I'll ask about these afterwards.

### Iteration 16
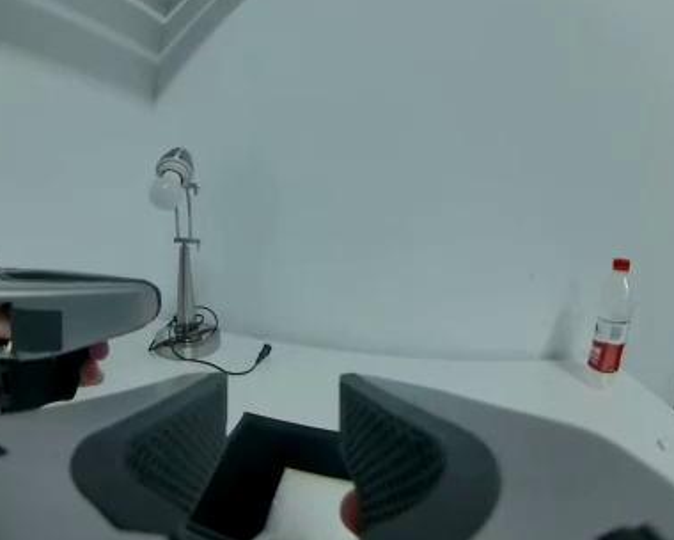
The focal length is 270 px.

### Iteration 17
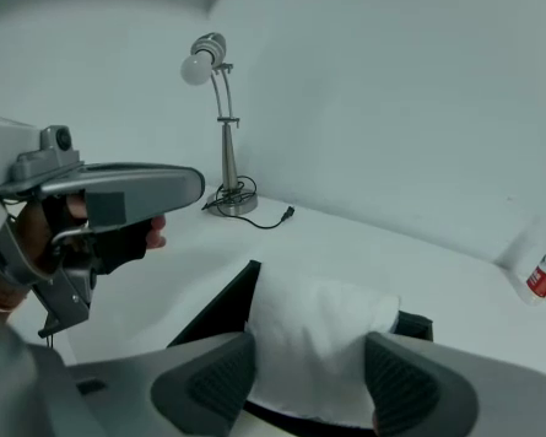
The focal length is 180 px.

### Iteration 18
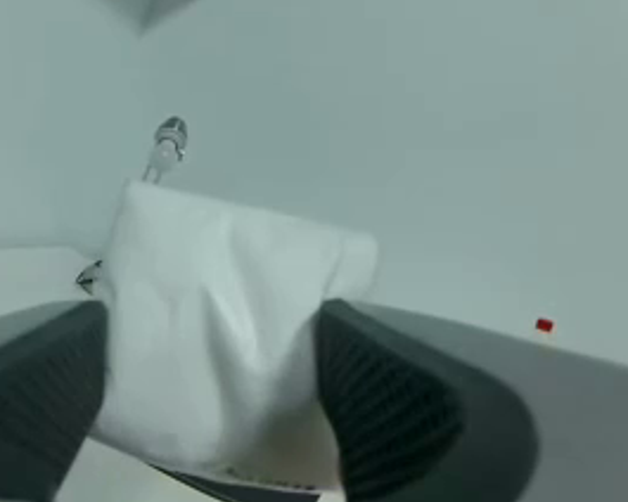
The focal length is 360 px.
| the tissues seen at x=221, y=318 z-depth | 10.6 centimeters |
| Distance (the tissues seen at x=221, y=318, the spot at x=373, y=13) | 87.4 centimeters |
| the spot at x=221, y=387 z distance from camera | 10.5 centimeters |
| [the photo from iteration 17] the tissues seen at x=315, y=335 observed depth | 8.5 centimeters |
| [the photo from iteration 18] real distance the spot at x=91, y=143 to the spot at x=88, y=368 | 96.1 centimeters |
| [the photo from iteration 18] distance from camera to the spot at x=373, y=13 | 74.4 centimeters |
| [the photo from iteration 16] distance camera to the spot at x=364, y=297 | 58.0 centimeters |
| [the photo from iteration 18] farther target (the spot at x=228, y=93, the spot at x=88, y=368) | the spot at x=228, y=93 |
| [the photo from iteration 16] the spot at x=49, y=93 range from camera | 31.9 centimeters |
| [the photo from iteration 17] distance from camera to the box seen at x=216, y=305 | 16.5 centimeters |
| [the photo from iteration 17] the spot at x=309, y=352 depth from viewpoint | 8.2 centimeters |
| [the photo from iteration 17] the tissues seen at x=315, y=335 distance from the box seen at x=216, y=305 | 11.3 centimeters |
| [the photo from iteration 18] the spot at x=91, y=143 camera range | 81.9 centimeters |
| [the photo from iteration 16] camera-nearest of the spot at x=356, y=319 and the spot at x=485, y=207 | the spot at x=485, y=207 |
